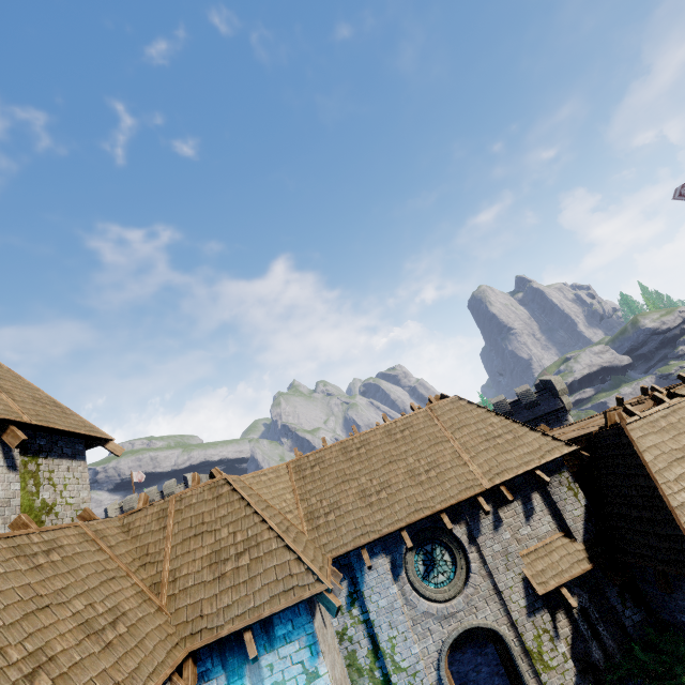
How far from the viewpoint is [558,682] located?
9367 mm

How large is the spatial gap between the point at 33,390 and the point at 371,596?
12335 mm

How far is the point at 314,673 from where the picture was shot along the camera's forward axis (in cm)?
714

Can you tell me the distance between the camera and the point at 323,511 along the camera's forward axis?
1120 centimetres

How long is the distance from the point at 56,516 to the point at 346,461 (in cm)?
858

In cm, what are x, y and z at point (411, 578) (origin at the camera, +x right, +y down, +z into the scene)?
(208, 713, 1034)

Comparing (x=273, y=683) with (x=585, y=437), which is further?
(x=585, y=437)

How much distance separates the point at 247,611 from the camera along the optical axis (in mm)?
7211

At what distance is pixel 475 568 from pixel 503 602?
1110 mm

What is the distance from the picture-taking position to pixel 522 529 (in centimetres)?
1094

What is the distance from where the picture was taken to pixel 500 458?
11.6 m

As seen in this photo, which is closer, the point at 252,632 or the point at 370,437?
the point at 252,632

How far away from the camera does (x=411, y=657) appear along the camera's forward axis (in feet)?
31.1

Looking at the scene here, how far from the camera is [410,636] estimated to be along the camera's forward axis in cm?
966

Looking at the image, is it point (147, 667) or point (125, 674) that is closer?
point (125, 674)

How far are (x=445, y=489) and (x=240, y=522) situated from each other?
639 cm

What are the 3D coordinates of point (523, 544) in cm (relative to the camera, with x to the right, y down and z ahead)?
(571, 635, 1077)

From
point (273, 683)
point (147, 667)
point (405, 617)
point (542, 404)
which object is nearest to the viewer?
point (147, 667)

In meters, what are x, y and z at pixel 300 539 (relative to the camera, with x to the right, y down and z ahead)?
(-1.18, 5.51, 9.56)

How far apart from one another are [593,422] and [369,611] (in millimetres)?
12373

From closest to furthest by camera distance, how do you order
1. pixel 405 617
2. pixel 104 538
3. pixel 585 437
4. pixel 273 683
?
pixel 273 683 < pixel 104 538 < pixel 405 617 < pixel 585 437

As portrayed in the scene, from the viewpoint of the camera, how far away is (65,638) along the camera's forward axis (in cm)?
531

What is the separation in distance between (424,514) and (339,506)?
8.88 ft
